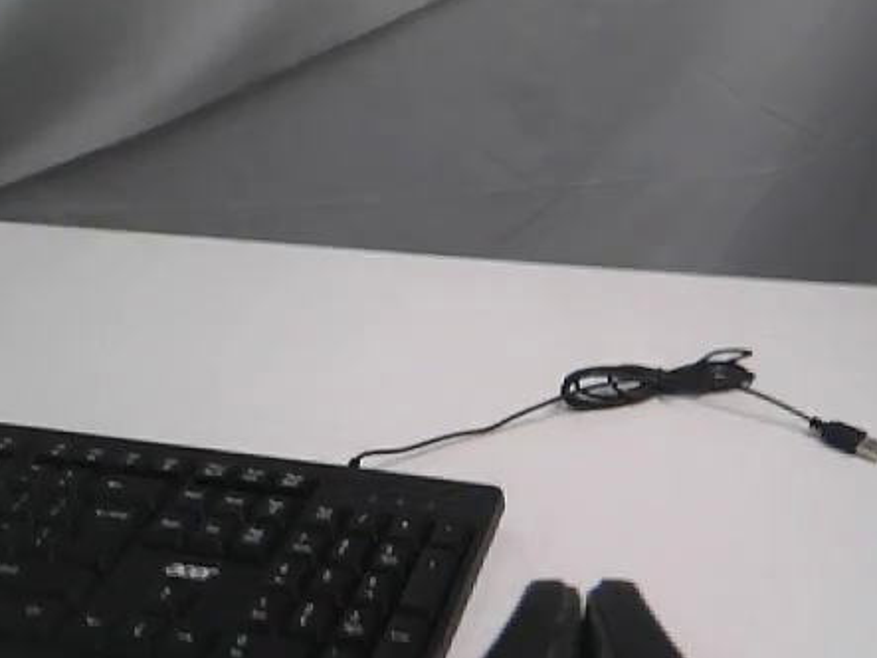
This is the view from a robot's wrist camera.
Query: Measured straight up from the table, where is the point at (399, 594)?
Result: 1.9 centimeters.
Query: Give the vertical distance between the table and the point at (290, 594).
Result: 2.0 centimeters.
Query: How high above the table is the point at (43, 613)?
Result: 1.9 centimeters.
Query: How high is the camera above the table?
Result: 30.5 centimeters.
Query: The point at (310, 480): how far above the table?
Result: 2.2 centimeters.
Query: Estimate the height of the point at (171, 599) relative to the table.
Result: 1.8 centimeters.
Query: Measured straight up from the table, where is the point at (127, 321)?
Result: 0.0 centimeters.
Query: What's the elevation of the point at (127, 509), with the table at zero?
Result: 2.3 centimeters.
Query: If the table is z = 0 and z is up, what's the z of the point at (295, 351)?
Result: 0.0 centimeters.
